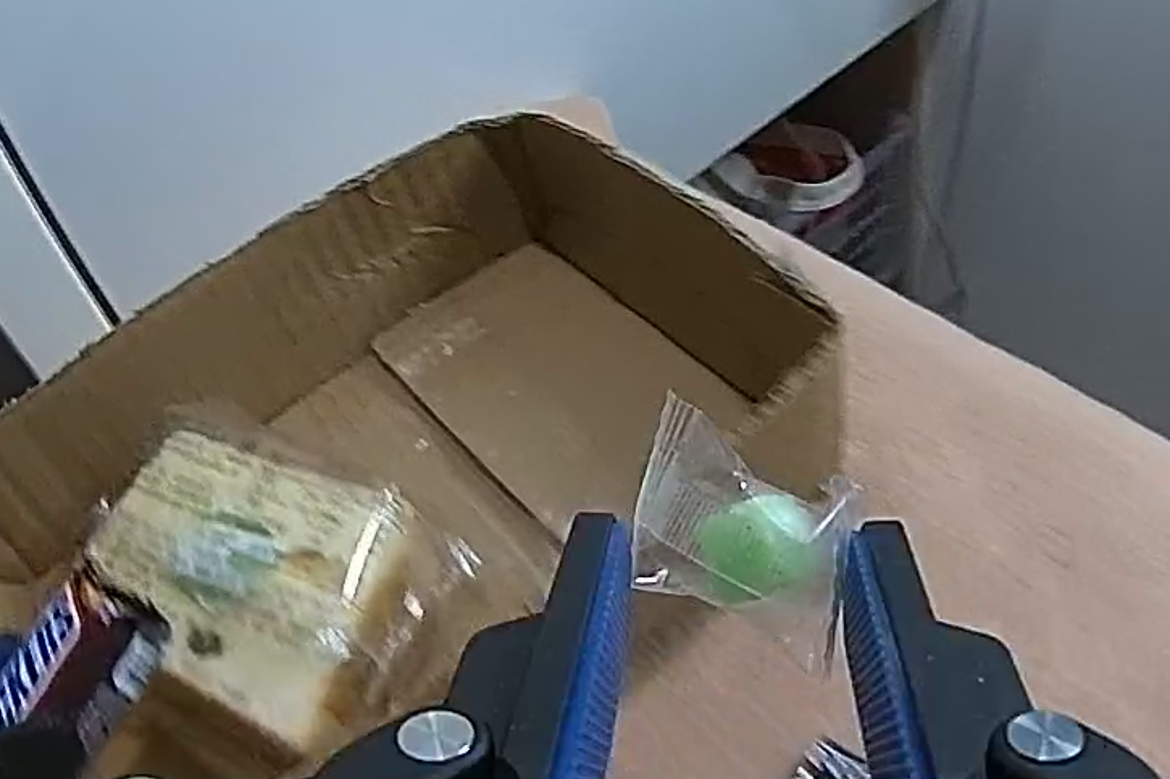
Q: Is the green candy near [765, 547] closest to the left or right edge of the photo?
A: right
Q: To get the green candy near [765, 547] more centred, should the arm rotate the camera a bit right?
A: yes
